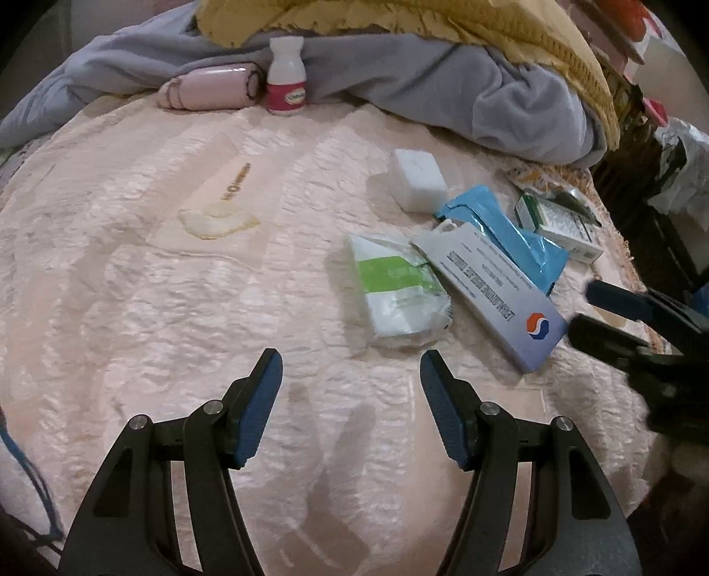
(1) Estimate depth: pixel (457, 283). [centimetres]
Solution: The camera is 17.2 cm from pixel (457, 283).
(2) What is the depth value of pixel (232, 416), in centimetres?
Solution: Looks like 7.2 cm.
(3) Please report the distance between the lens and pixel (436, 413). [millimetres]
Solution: It's about 95 mm away.
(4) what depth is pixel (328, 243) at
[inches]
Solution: It's roughly 7.6 in from the lens.
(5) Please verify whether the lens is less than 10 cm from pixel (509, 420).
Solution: yes
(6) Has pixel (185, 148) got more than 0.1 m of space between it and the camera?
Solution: yes
